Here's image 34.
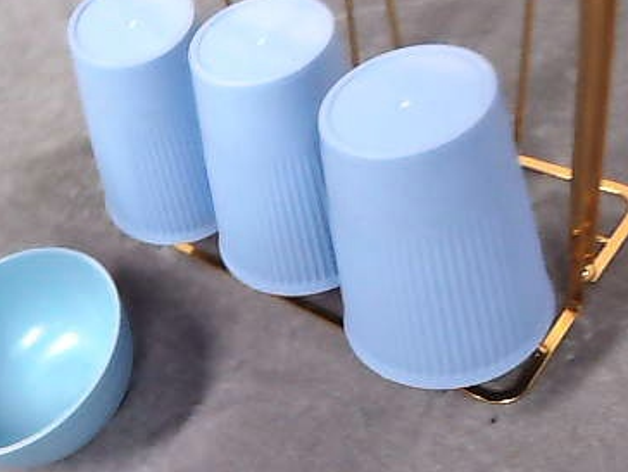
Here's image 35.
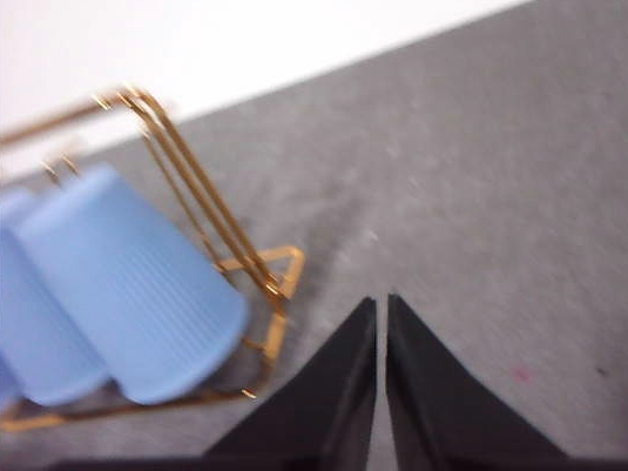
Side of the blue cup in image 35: left.
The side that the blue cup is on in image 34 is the right.
